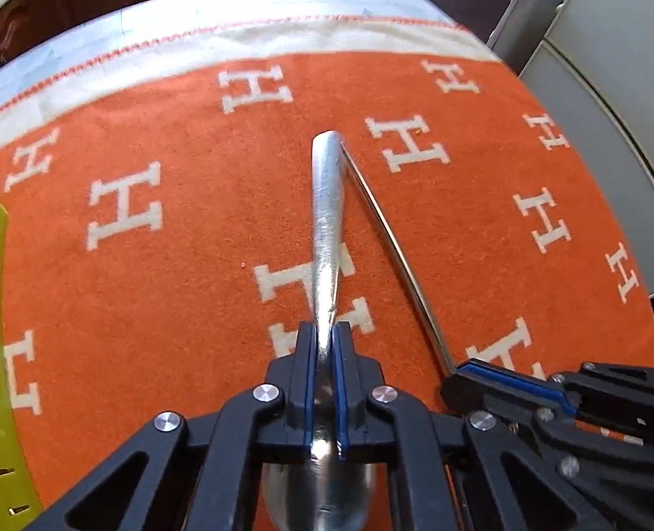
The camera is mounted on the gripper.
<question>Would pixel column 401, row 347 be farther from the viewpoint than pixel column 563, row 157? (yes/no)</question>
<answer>no</answer>
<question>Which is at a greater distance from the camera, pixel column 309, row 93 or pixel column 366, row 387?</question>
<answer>pixel column 309, row 93</answer>
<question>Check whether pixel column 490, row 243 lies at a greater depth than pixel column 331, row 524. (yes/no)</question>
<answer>yes</answer>
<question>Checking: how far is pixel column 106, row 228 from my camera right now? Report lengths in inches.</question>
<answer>5</answer>
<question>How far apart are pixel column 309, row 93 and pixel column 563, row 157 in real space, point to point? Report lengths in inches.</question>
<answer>9</answer>
